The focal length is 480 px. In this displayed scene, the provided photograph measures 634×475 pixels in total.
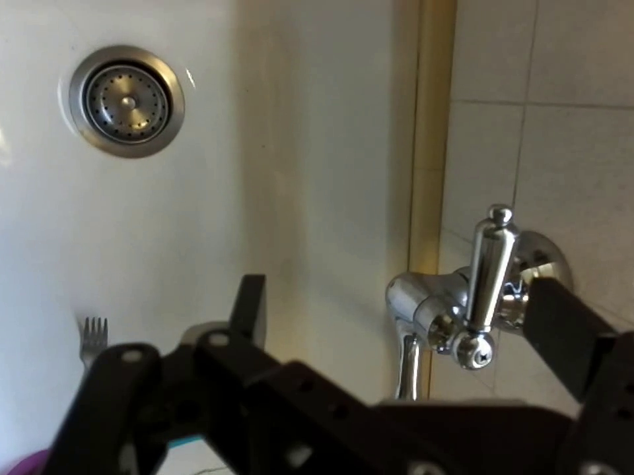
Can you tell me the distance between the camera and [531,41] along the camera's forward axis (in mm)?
311

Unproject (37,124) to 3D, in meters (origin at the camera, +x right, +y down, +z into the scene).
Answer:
(-0.280, -0.113, 0.478)

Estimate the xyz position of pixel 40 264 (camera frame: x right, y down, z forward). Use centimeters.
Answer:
(-29.7, 2.9, 51.3)

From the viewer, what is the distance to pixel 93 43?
475 millimetres

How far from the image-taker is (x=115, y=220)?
527 mm

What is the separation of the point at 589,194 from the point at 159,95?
16.40 inches

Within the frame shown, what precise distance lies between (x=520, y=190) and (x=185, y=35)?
1.206 ft

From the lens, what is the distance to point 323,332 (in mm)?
587

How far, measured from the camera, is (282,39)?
52.5 cm

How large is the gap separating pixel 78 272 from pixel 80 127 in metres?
0.158

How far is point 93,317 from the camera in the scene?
1.794 feet

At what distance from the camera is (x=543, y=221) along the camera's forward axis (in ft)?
1.033

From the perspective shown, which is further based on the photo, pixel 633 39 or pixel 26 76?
pixel 26 76

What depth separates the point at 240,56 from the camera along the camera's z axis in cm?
52.2

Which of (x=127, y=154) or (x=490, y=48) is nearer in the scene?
(x=490, y=48)

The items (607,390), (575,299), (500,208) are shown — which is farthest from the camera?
(500,208)

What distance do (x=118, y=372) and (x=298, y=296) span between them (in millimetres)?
514

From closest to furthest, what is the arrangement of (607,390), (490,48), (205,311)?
(607,390), (490,48), (205,311)

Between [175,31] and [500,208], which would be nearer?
[500,208]

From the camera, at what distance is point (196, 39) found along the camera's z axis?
1.656ft

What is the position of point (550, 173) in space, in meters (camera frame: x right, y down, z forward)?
(0.145, -0.040, 0.305)

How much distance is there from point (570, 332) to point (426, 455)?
0.271 feet
